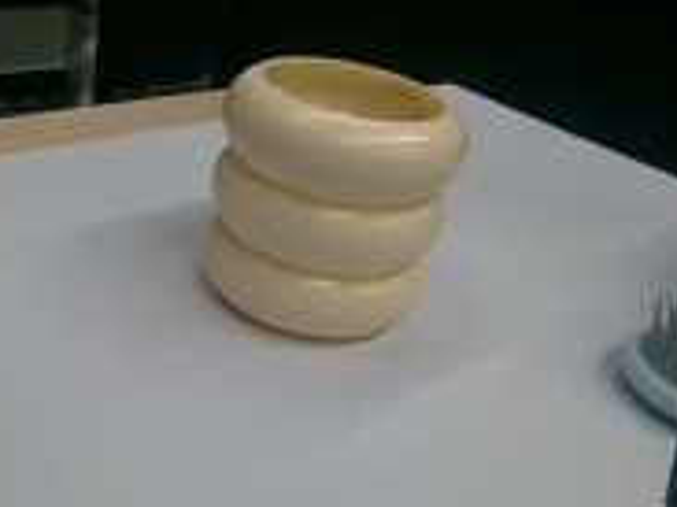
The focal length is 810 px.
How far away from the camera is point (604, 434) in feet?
1.147

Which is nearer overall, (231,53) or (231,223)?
(231,223)

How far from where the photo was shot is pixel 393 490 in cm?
28.6

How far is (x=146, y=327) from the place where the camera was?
33.2 cm

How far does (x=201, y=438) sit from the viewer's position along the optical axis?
0.282m

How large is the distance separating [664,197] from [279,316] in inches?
15.06

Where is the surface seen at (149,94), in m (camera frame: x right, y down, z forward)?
(-0.592, -0.497, 2.486)

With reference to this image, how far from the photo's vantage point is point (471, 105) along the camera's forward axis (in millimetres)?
724

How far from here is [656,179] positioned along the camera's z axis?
65.6 centimetres

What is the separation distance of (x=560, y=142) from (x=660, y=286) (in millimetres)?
225

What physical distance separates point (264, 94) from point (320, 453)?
0.141m

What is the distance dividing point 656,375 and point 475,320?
0.081 meters

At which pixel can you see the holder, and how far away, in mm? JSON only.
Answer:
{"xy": [338, 201], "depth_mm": 320}

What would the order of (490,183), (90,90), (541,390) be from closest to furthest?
(541,390)
(490,183)
(90,90)

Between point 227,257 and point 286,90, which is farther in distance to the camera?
point 286,90

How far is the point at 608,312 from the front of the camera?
446mm

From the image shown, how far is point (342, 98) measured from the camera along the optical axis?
1.257ft

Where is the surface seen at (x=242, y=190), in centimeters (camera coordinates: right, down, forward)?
(-4.0, -2.6, 33.2)
